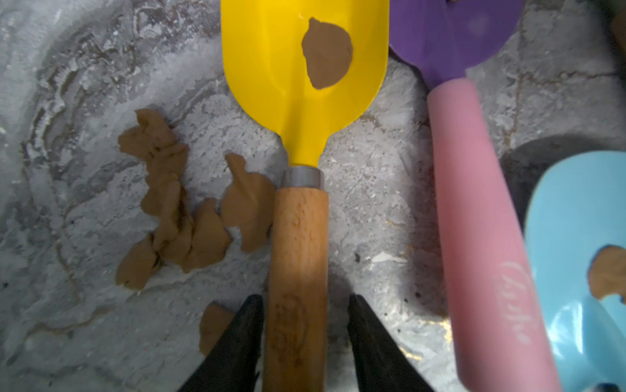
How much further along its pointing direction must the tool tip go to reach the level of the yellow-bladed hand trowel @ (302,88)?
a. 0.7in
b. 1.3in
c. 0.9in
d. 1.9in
d
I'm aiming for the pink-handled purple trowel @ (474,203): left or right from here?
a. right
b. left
a
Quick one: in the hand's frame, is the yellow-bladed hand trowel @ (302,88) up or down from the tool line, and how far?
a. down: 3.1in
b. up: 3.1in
b
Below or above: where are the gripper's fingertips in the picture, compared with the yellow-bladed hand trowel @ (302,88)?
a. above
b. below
b
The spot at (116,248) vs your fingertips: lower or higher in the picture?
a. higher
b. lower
a
